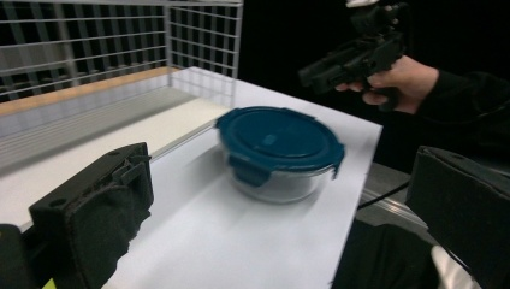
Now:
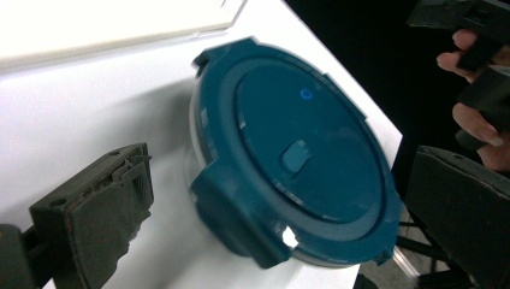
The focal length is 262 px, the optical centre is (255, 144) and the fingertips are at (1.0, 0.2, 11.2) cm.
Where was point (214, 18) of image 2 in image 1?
[220, 112]
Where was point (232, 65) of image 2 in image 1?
[231, 119]
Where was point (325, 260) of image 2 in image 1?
[299, 168]
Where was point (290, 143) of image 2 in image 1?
[265, 135]
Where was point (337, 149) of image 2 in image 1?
[293, 131]
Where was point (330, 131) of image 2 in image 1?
[288, 127]
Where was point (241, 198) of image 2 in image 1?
[245, 156]
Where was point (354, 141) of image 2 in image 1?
[303, 126]
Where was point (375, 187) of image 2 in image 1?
[322, 138]
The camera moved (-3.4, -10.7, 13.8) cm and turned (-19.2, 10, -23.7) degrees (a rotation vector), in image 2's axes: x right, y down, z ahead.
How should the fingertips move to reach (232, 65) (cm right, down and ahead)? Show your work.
In image 1: (231, 119)
Lens distortion: small
With the camera's turn undone = (231, 119) rotated by (19.2, -10, 23.7) degrees = (213, 5)
Shift in y = 5 - 65 = -60 px
Pixels from centre = 5 - 144 = -139 px
Depth = (focal length * move down - pixels from centre * move ahead) / shift = (262 * (-10.7) - (-139) * 13.8) / (-60) = (-2803.4 - (-1918.2)) / (-60) = -885.2 / (-60) = 14.8 cm
Right of the camera = (x - centre x) * depth / focal length = (232 - 255) * 14.8 / 262 = -1.3 cm
Down from the camera = (y - centre y) * depth / focal length = (65 - 144) * 14.8 / 262 = -4.5 cm
Offset = (right, down, depth) - fingertips = (-1.3, -4.5, 14.8) - (1.0, 0.2, 11.2) = (-2.3, -4.7, 3.6) cm
Is that point where the fingertips would close? no
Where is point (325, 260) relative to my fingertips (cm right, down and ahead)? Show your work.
In image 1: (299, 168)
Lens distortion: small
With the camera's turn undone = (299, 168) rotated by (19.2, -10, 23.7) degrees = (259, 88)
Shift in y = 88 - 260 = -172 px
Pixels from centre = 88 - 144 = -56 px
Depth = (focal length * move down - pixels from centre * move ahead) / shift = (262 * (-10.7) - (-56) * 13.8) / (-172) = (-2803.4 - (-772.8)) / (-172) = -2030.6 / (-172) = 11.8 cm
Right of the camera = (x - centre x) * depth / focal length = (325 - 255) * 11.8 / 262 = 3.2 cm
Down from the camera = (y - centre y) * depth / focal length = (260 - 144) * 11.8 / 262 = 5.2 cm
Offset = (right, down, depth) - fingertips = (3.2, 5.2, 11.8) - (1.0, 0.2, 11.2) = (2.2, 5.0, 0.6) cm
Is that point where the fingertips would close? no
